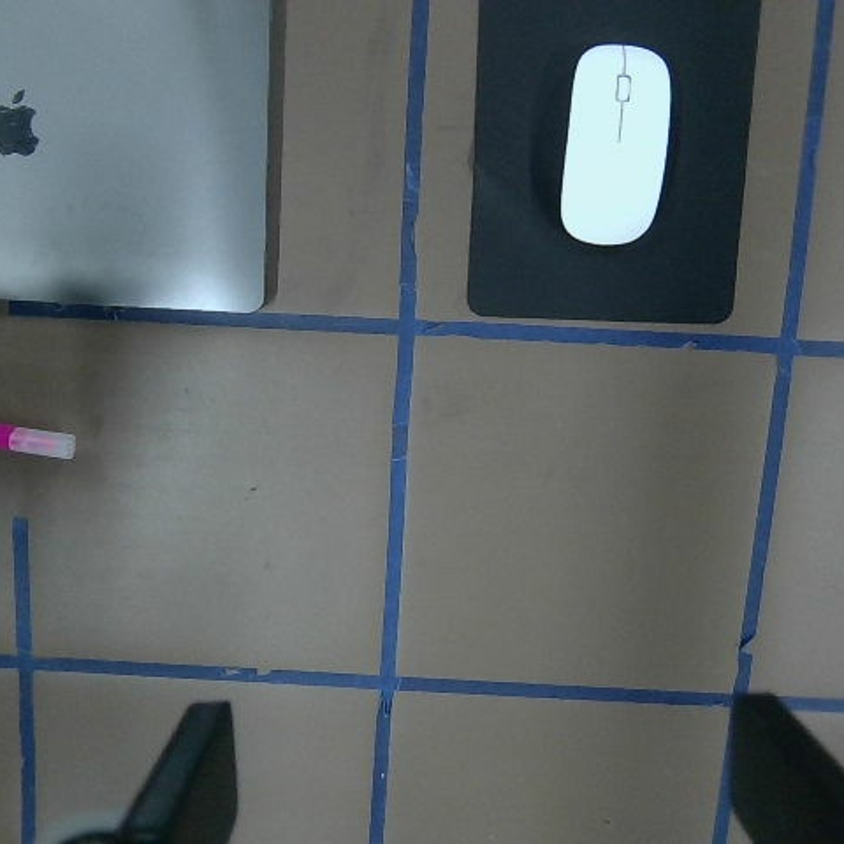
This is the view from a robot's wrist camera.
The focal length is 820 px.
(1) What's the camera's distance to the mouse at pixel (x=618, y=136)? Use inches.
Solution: 18.5 inches
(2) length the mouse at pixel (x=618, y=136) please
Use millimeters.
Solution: 112 millimeters
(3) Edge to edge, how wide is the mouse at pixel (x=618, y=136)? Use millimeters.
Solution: 59 millimeters
